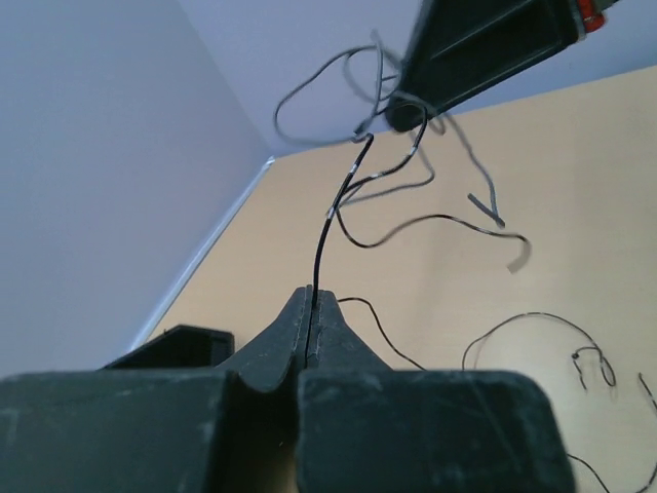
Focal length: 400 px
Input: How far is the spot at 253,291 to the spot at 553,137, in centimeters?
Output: 46.8
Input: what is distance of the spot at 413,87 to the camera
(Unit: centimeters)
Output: 18.9
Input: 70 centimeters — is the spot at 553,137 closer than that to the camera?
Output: Yes
